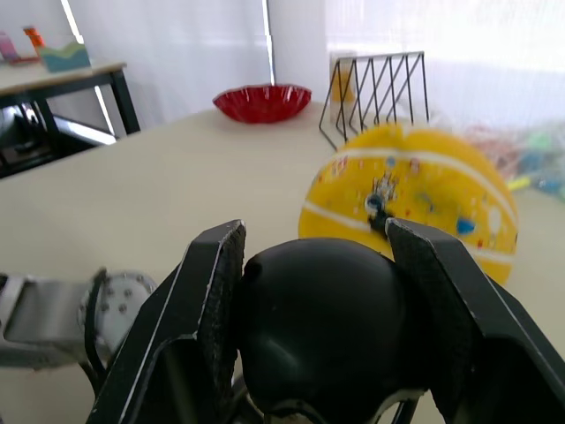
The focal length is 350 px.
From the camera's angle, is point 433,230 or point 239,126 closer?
point 433,230

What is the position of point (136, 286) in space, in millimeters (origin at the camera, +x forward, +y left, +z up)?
(263, 111, -58)

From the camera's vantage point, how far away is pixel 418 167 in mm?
246

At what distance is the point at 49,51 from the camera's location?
53.21 inches

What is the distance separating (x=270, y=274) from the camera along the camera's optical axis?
0.077 meters

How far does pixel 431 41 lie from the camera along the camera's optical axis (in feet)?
2.362

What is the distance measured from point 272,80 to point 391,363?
3.567ft

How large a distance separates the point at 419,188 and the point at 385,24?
0.674 meters

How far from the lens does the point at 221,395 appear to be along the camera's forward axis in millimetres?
68

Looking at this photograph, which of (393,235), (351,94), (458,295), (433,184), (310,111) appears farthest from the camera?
(310,111)

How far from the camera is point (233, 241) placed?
8.6 centimetres

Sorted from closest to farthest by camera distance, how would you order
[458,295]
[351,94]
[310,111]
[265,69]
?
[458,295] < [351,94] < [310,111] < [265,69]

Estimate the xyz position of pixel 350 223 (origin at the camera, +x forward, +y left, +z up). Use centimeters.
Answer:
(28.5, -5.6, -1.1)

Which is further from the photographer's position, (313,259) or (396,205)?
(396,205)

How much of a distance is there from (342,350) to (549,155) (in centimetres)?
56.0

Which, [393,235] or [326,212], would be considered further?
[326,212]

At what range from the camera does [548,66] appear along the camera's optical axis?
0.606 m

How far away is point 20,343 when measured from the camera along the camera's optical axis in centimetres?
23.2

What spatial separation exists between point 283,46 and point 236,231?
1.018 m

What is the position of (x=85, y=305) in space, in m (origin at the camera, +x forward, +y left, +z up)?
(0.250, 0.143, -0.069)

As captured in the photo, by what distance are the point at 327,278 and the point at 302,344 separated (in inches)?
0.58

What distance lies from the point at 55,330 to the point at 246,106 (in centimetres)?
75.4

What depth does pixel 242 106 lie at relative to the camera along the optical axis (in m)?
0.896
